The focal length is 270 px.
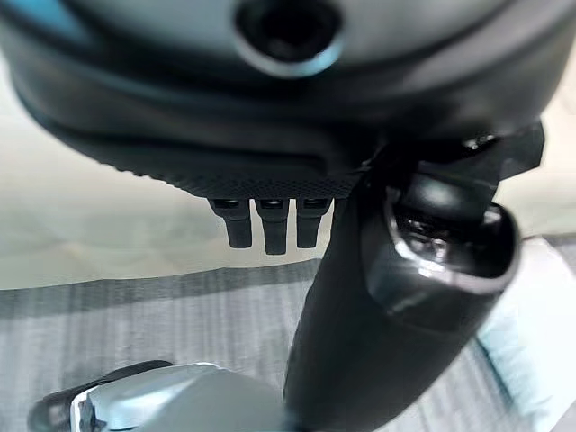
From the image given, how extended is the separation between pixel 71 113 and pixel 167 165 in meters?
0.020

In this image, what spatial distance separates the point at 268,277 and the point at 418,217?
0.660 m

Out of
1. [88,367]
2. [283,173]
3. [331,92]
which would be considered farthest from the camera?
[88,367]

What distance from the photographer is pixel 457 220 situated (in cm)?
6.4

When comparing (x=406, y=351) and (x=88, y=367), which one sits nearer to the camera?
(x=406, y=351)

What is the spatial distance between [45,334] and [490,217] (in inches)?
30.39

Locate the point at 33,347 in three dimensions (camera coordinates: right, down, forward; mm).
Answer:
(-527, 240, 531)

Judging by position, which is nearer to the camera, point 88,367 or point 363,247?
point 363,247

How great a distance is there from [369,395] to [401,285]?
42 millimetres

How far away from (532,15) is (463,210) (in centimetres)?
3.6

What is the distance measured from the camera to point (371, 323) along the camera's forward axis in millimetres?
68

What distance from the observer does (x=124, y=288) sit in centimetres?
60.6

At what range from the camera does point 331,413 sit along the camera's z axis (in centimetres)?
9.3

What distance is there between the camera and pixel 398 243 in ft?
0.206

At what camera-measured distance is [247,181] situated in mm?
76

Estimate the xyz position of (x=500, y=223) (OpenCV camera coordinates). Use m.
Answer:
(0.046, -0.001, 0.063)

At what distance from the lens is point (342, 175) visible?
73 millimetres

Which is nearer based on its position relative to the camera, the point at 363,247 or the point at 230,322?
the point at 363,247

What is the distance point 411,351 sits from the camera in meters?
0.067

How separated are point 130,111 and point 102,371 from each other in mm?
677

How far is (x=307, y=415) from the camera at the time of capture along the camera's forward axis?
0.333 ft

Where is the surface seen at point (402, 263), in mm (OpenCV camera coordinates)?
(23, 8, 61)

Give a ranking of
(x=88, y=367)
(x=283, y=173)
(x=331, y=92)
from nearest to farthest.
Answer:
(x=331, y=92)
(x=283, y=173)
(x=88, y=367)
